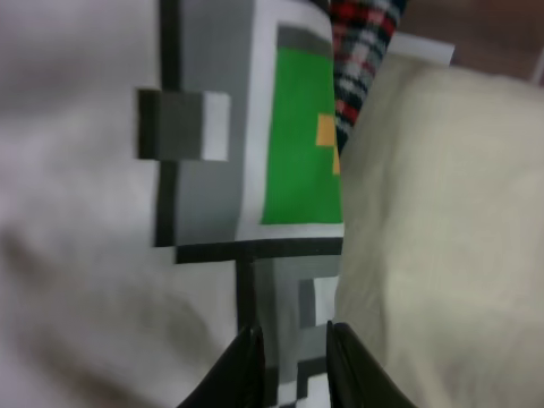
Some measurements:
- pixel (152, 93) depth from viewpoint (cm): 12
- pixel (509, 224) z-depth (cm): 14
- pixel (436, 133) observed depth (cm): 15
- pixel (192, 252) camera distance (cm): 13
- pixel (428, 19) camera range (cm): 18
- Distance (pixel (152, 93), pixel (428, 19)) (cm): 14
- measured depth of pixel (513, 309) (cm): 14
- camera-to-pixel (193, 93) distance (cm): 12
